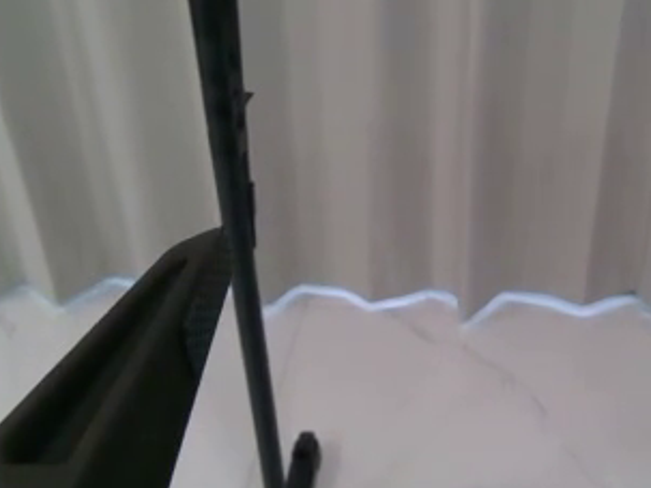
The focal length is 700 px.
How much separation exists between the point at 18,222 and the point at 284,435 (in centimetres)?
64.4

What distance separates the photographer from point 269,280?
1.348 m

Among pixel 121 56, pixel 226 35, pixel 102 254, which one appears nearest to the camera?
pixel 226 35

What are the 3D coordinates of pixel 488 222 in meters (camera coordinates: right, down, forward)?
(0.297, -0.039, 1.241)

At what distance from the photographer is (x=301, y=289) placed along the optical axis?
140.1 cm

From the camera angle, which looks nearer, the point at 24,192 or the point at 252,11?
the point at 252,11

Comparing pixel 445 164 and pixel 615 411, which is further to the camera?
pixel 445 164

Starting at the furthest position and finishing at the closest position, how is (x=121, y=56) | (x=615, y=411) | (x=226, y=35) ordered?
(x=121, y=56) → (x=615, y=411) → (x=226, y=35)

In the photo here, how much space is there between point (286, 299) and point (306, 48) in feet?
1.564

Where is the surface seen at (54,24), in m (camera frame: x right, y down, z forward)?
(-0.429, -0.354, 1.228)

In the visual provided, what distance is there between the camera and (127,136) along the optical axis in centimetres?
128.0

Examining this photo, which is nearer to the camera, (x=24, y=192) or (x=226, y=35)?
(x=226, y=35)

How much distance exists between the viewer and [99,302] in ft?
4.565

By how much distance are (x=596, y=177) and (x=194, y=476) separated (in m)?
0.806

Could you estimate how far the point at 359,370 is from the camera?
119.9cm

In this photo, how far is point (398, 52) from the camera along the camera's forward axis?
114.7 cm

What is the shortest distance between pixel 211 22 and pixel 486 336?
0.894 metres

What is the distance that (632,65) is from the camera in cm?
108.5

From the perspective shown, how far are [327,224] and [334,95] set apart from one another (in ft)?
0.831

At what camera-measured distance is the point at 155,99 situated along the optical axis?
1.253m

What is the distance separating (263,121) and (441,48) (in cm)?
32.3

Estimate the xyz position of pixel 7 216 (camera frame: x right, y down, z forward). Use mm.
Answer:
(-561, -48, 1367)

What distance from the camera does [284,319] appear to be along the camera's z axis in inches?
52.74
